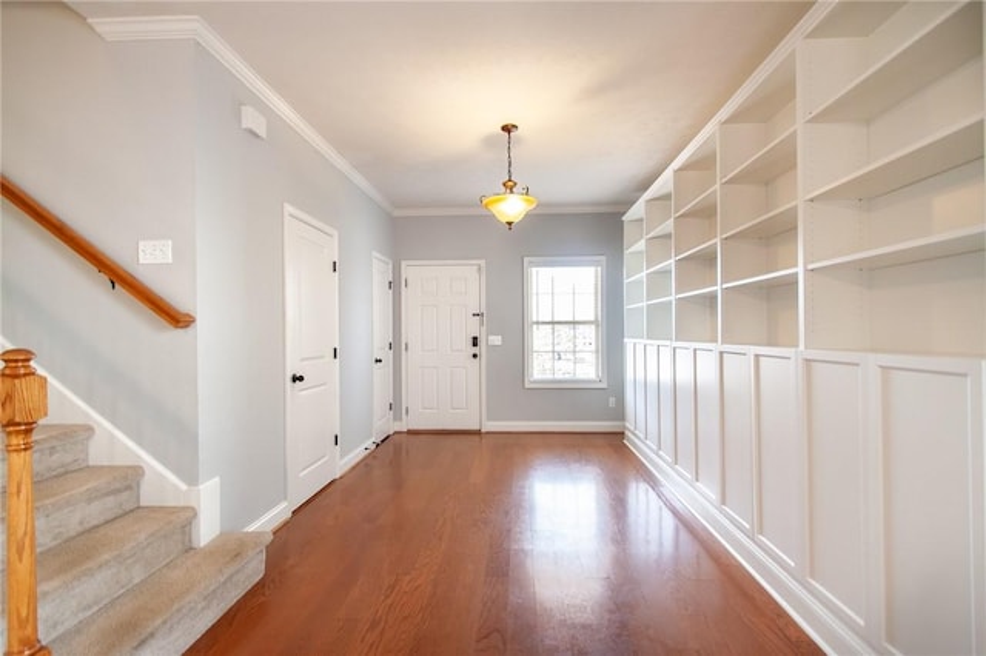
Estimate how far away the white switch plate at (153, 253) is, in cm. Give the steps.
Edge pixels: (137, 251), (172, 251)
Actual span ≈ 16.8 cm
Span in the image = 172 − 137 = 35 px
Focal length ≈ 460 px
Distance from the camera = focal length × actual span ÷ span in the image = 460 × 16.8 ÷ 35 = 220.8 cm
